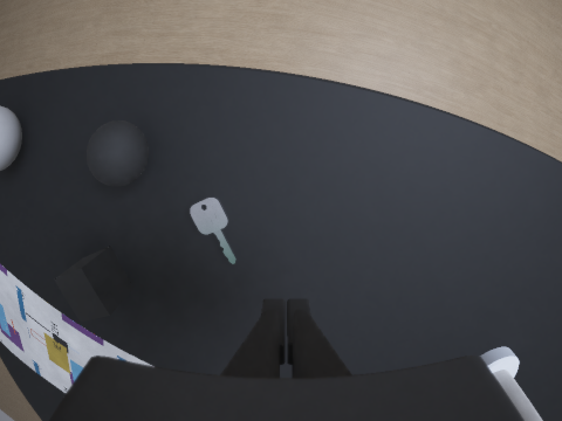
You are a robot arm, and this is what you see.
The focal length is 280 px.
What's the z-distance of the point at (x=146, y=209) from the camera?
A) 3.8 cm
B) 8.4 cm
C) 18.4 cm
C
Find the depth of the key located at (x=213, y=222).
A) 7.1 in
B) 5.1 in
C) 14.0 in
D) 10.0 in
A
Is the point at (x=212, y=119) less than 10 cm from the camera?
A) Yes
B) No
B
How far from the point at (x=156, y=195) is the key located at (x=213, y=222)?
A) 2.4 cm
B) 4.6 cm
B
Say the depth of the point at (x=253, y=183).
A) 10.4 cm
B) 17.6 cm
B
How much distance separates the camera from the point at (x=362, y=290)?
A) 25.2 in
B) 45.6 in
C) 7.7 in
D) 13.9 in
C
